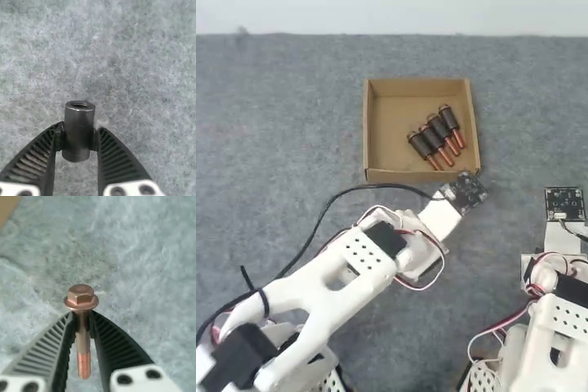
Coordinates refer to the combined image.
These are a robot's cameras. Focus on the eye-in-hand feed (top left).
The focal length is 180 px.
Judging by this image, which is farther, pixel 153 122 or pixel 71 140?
pixel 153 122

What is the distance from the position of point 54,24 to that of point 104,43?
41mm

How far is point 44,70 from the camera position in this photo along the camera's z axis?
14.0cm

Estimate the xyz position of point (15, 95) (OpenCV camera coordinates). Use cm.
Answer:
(-6.2, -0.2, 13.6)

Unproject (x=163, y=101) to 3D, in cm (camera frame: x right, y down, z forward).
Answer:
(5.5, 0.3, 15.6)

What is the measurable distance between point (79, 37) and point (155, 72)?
69 millimetres

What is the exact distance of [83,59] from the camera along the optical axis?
14.4cm

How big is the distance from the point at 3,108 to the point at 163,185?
0.141 m

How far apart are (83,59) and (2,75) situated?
62mm

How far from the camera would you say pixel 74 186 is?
0.466 ft

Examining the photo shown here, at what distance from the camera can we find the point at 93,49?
14.6cm

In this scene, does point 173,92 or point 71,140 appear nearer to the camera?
point 71,140

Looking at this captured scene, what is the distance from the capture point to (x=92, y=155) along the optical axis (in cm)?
14.5

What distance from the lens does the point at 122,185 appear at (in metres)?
0.075

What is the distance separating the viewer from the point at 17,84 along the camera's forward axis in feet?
0.448

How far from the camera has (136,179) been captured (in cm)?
8.0

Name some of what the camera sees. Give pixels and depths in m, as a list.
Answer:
- black sleeve (79, 120): 0.115 m
